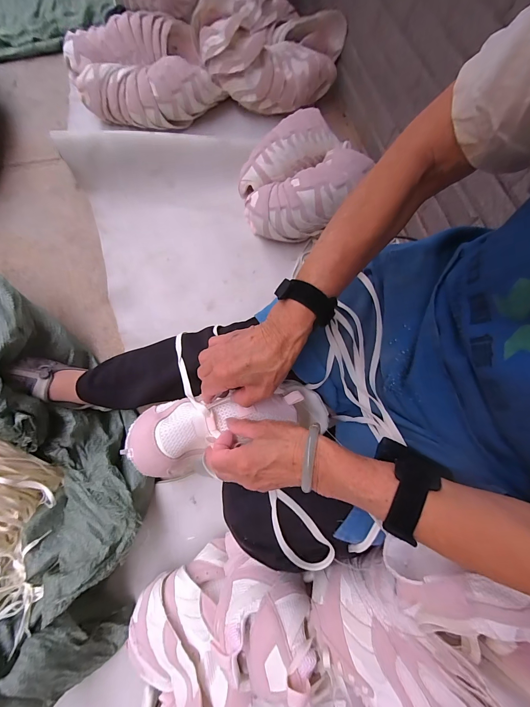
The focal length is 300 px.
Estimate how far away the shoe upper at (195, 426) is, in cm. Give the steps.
Edges: (123, 453), (320, 398)
Actual size ≈ 25.4 cm
Size in pixels = √((320 − 123)² + (453 − 398)²) = 205 px
Distance = focal length × actual size ÷ size in pixels = 300 × 25.4 ÷ 205 = 37.2 cm
